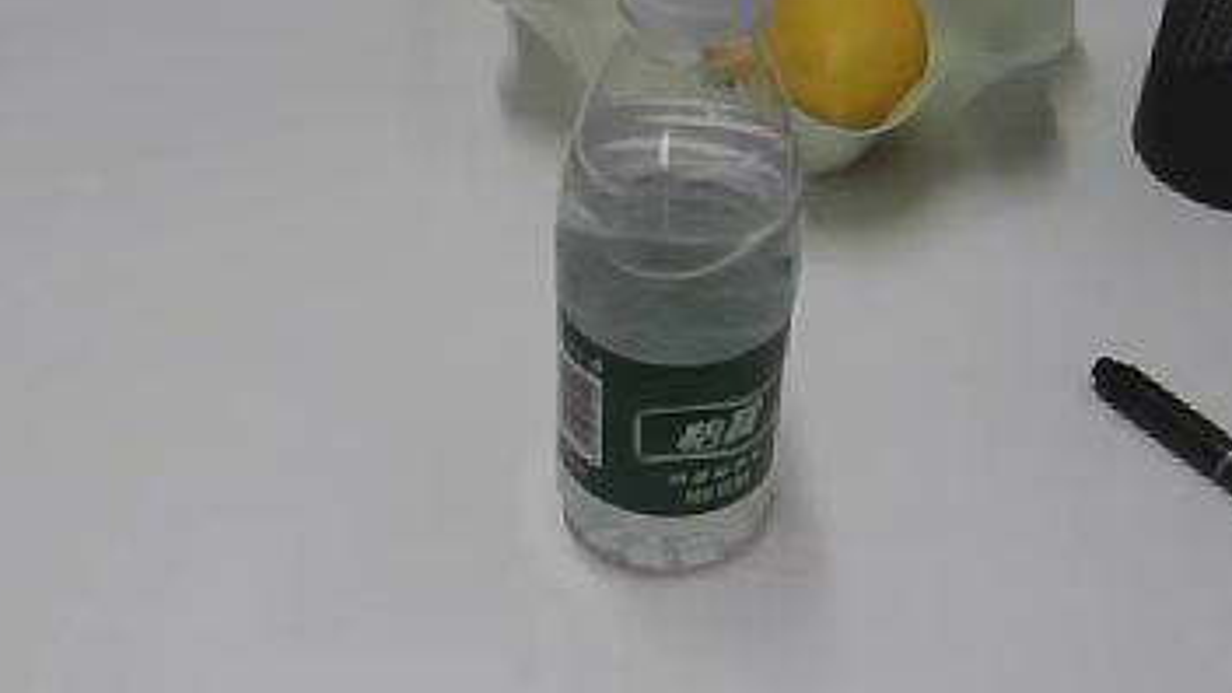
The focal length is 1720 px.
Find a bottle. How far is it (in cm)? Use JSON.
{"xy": [677, 204], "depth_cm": 37.7}
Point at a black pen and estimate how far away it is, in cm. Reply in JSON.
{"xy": [1160, 414], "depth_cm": 49.5}
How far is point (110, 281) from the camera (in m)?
0.537
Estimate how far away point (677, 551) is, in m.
0.456
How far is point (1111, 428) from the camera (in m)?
0.502
